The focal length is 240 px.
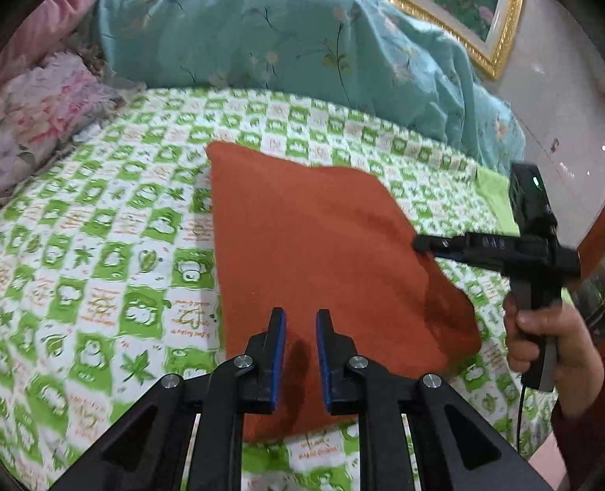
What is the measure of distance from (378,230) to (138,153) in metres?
0.340

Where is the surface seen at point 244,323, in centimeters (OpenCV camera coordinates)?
(-3.8, 5.1, 14.9)

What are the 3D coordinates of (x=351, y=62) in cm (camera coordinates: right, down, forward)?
(10.2, -37.8, 38.7)

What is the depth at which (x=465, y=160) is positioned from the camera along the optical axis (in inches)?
21.68

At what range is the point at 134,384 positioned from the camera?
11.3cm

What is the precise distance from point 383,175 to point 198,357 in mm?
424

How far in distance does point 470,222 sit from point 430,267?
0.304m

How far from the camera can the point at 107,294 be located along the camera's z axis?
0.147 m

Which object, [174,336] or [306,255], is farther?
[306,255]

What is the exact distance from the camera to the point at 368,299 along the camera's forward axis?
0.614ft

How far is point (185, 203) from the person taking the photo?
0.793 ft

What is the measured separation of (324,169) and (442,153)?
0.422 metres

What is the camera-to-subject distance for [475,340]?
7.62 inches

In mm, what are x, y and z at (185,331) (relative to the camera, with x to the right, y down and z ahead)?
(-86, 63, 155)

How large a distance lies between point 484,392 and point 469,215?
39.9 cm

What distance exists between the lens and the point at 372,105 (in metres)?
0.468

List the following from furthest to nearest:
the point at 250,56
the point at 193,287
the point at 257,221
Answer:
the point at 250,56 > the point at 257,221 > the point at 193,287

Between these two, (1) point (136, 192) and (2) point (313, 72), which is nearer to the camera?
(1) point (136, 192)

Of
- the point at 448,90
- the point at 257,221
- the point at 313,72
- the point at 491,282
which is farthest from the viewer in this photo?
the point at 448,90

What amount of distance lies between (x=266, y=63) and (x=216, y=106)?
0.447 feet

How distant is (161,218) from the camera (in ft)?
0.714

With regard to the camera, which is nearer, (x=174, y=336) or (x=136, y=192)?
(x=174, y=336)

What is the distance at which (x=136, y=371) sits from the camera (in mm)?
120
